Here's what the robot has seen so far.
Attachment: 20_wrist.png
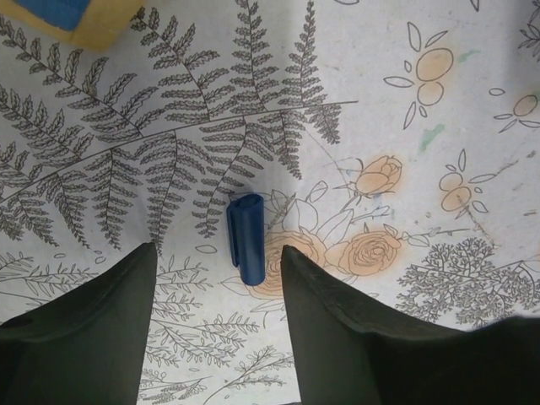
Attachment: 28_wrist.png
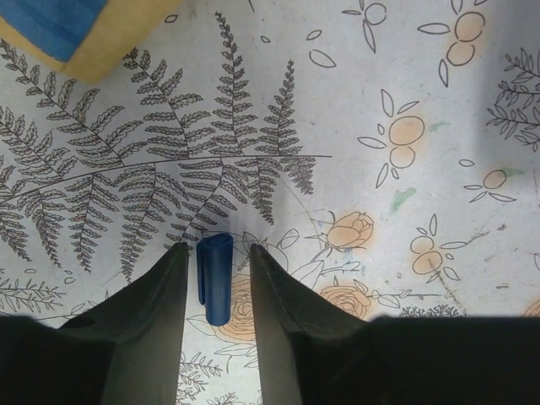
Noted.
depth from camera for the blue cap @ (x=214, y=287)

147 millimetres.

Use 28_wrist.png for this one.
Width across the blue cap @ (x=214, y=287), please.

14 millimetres.

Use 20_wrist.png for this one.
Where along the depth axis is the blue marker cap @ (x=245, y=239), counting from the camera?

144 millimetres.

